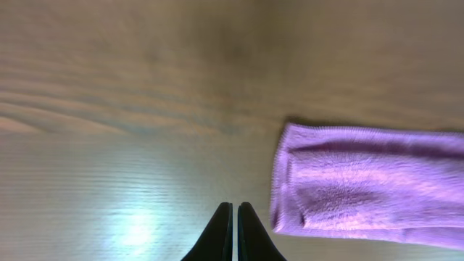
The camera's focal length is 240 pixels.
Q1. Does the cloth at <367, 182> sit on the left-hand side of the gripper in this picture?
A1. no

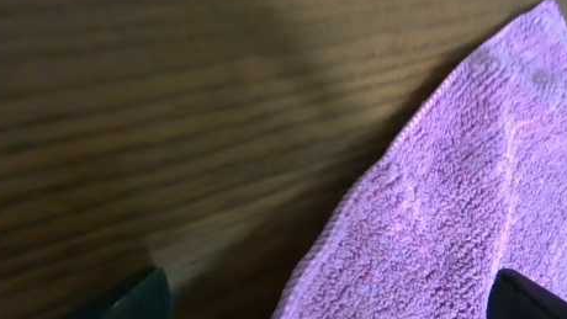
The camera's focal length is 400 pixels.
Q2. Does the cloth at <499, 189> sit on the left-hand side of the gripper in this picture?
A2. no

